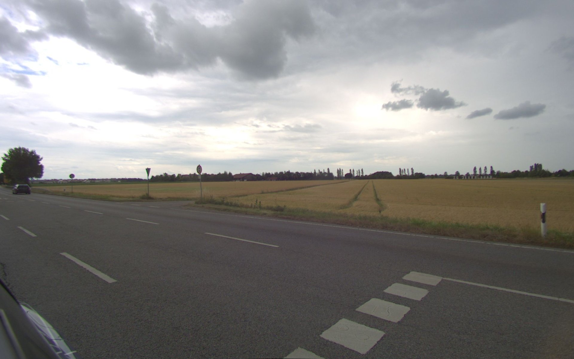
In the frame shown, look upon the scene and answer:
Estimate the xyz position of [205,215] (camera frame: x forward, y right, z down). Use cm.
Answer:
(1407, -363, 171)

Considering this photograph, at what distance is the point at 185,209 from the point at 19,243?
10907mm

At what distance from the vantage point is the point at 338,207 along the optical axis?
1889 cm

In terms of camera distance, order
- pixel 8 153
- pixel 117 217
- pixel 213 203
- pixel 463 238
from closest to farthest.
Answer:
pixel 463 238 → pixel 117 217 → pixel 213 203 → pixel 8 153

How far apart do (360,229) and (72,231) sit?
9.02 meters

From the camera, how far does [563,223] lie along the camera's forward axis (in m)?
11.0

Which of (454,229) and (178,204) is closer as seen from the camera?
(454,229)

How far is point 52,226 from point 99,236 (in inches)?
135

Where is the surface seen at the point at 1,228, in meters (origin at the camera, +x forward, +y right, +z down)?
(10.02, -9.42, 1.64)

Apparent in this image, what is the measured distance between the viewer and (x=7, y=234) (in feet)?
28.8

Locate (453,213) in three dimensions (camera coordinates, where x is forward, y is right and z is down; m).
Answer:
(14.61, 8.37, 1.67)

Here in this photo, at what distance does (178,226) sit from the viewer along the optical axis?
1040cm

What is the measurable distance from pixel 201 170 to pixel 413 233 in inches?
606

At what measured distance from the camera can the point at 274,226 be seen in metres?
10.2

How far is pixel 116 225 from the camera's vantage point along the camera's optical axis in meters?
10.7

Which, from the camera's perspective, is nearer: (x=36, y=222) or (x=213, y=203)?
(x=36, y=222)

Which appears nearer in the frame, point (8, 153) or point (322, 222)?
point (322, 222)

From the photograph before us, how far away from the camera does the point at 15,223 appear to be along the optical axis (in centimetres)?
1120

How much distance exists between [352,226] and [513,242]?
460 cm

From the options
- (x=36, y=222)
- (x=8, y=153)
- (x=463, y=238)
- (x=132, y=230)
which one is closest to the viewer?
(x=463, y=238)

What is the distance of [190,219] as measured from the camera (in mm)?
12729

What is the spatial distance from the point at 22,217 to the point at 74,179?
3144cm

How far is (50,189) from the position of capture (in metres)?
45.9
